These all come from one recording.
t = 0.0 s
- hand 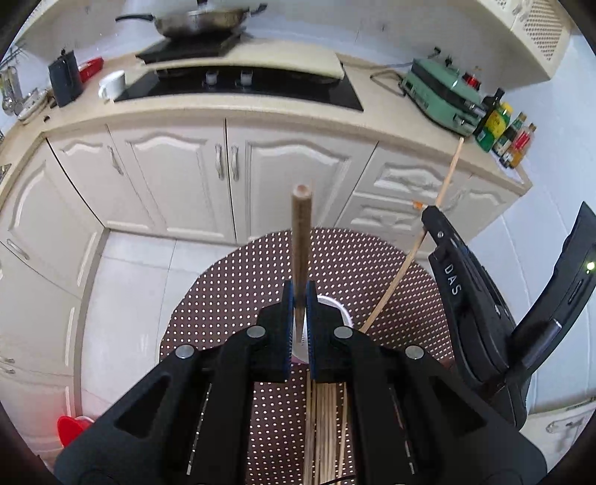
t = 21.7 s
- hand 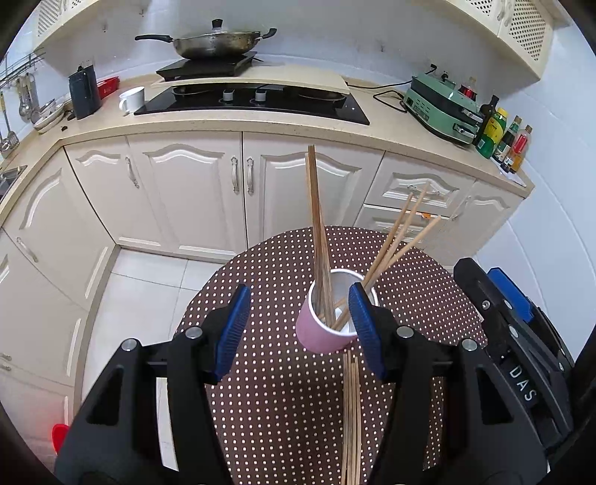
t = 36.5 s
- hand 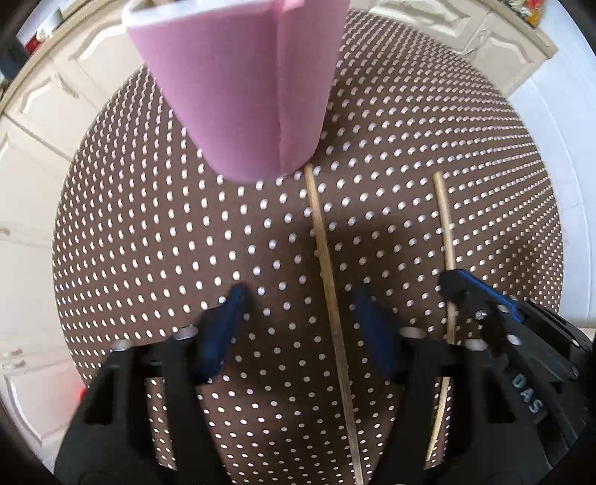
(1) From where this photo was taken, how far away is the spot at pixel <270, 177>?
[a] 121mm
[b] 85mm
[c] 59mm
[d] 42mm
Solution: [a]
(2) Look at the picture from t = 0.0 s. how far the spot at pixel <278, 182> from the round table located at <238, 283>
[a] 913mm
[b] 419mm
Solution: [b]
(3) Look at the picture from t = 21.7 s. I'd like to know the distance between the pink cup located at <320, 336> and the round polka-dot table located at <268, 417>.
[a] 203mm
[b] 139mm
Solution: [b]
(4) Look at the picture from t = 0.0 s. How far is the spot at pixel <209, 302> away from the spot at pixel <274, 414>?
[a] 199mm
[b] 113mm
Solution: [a]
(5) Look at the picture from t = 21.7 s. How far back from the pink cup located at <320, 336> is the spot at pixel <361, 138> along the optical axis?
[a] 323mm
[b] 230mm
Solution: [a]
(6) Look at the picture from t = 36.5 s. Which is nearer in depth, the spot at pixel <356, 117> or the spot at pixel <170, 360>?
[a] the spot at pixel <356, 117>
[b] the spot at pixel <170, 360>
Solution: [b]
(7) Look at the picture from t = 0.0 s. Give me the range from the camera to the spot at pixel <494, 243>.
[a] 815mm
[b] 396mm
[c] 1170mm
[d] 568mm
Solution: [a]
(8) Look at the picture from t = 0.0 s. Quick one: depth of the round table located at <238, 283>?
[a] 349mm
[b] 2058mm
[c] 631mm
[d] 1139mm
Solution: [a]
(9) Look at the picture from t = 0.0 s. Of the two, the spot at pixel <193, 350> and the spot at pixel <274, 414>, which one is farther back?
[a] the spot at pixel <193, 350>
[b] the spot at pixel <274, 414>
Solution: [b]
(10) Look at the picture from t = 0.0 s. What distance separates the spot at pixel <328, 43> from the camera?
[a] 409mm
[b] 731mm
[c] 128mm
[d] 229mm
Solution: [b]
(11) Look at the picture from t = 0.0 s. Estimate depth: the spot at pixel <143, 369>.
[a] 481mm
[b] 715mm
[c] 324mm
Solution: [b]
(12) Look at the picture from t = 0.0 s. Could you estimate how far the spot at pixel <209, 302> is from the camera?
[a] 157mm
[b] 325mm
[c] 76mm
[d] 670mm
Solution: [b]
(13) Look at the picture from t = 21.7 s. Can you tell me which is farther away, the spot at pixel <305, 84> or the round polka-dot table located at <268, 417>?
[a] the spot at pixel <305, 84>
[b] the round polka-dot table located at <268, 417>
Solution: [a]
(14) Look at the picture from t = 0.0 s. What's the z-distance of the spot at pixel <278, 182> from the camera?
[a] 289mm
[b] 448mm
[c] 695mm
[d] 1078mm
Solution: [c]
